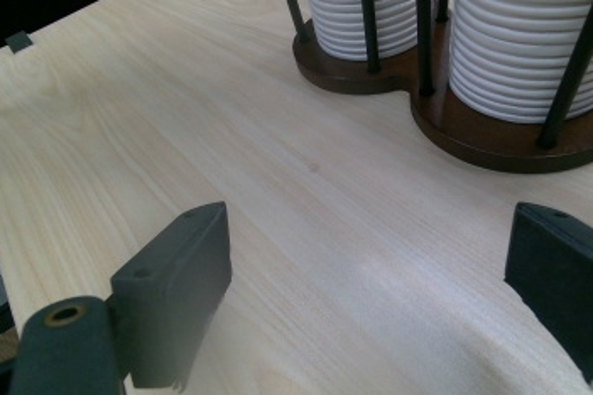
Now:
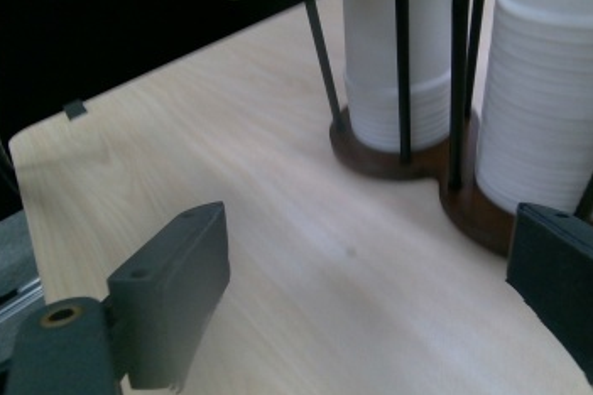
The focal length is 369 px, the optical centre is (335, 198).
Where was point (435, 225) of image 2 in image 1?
[405, 136]
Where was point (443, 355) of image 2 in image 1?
[409, 263]
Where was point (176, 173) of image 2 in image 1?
[130, 100]
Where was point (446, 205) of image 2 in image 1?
[418, 115]
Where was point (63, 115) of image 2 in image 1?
[7, 49]
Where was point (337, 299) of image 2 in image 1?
[299, 216]
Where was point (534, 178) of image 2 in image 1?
[510, 69]
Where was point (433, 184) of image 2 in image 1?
[404, 96]
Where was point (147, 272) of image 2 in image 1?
on the gripper
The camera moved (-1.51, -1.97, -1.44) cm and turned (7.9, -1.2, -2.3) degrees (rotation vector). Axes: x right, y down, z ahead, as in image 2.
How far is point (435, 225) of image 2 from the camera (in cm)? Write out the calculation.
In image 1: (405, 136)
Lens distortion: small
With the camera's turn undone = (405, 136) rotated by (-7.9, 1.2, 2.3) degrees = (413, 190)
Parallax in y = 190 - 225 = -35 px
Pixels from centre = 190 - 198 = -8 px
Depth = (focal length × move down - pixels from centre × move ahead) / parallax = (369 × (-1.97) - (-8) × (-1.44)) / (-35) = (-726.93 - 11.52) / (-35) = -738.45 / (-35) = 21.1 cm
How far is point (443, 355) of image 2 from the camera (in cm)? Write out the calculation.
In image 1: (409, 263)
Lens distortion: small
With the camera's turn undone = (409, 263) rotated by (-7.9, 1.2, 2.3) degrees = (416, 321)
Parallax in y = 321 - 355 = -34 px
Pixels from centre = 321 - 198 = 123 px
Depth = (focal length × move down - pixels from centre × move ahead) / parallax = (369 × (-1.97) - 123 × (-1.44)) / (-34) = (-726.93 - (-177.12)) / (-34) = -549.81 / (-34) = 16.2 cm
